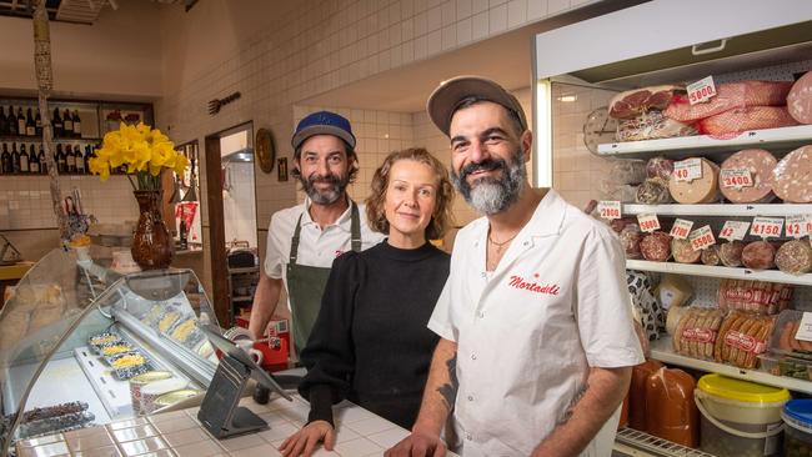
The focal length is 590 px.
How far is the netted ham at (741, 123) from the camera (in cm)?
209.0
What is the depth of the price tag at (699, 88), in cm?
223.8
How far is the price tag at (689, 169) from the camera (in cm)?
232.2
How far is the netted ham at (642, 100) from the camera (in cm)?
240.2
